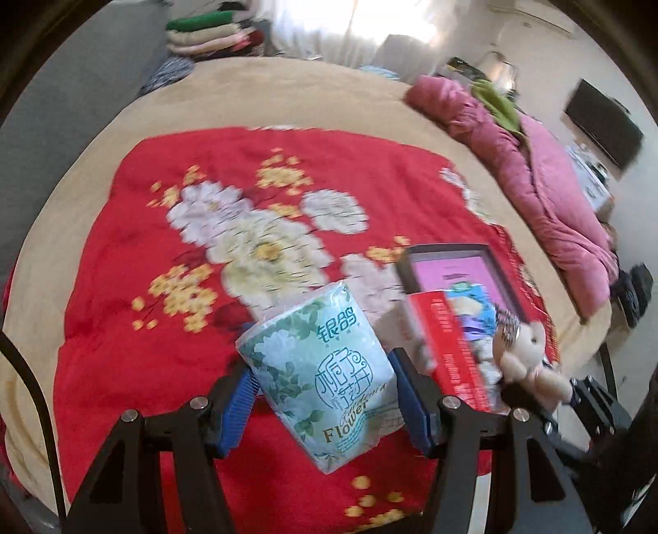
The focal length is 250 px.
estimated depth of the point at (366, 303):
34 centimetres.
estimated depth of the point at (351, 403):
9 centimetres.
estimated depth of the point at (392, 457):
24 centimetres.
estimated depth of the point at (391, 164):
54 centimetres.
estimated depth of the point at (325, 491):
21 centimetres.
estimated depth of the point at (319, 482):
21 centimetres.
